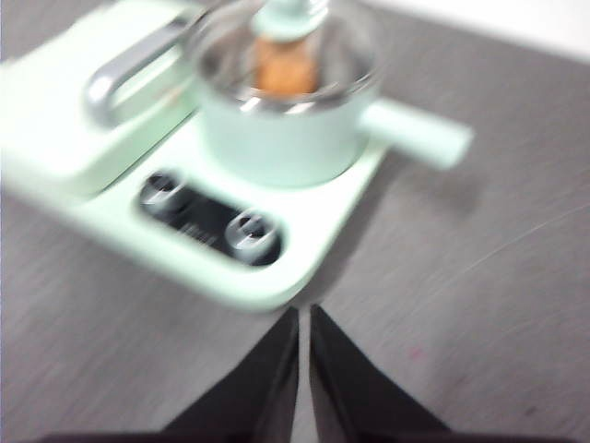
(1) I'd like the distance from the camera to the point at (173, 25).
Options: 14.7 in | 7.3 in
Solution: 14.7 in
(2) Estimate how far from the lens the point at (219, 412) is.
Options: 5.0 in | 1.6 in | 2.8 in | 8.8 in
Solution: 2.8 in
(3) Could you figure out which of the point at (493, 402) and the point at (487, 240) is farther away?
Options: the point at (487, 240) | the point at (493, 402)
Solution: the point at (487, 240)
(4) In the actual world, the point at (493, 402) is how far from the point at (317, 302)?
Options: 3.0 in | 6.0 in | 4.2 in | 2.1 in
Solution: 6.0 in
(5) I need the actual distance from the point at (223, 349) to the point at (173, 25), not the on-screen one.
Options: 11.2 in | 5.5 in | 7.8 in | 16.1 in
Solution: 11.2 in
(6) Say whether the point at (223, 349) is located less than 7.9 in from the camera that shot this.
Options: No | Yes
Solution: No
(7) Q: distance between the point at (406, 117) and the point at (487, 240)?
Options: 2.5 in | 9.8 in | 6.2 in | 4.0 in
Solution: 6.2 in
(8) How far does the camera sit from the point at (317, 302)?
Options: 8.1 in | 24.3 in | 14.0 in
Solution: 14.0 in
